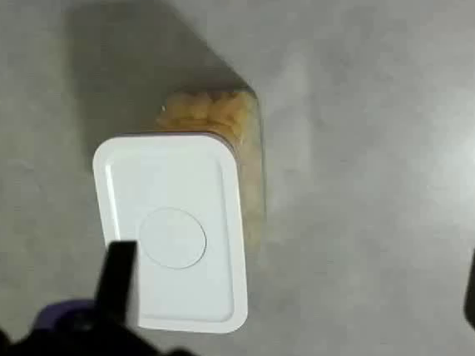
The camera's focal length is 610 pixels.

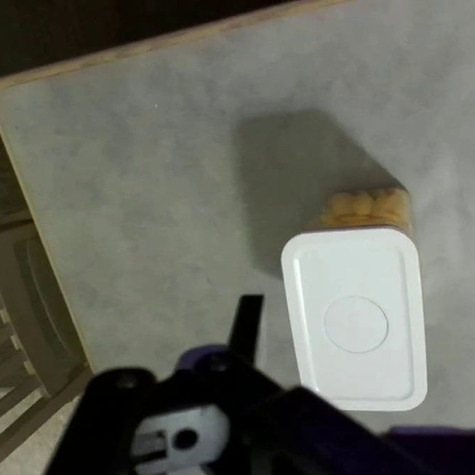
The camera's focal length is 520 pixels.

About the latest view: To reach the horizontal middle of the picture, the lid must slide left.
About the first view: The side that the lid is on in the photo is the left.
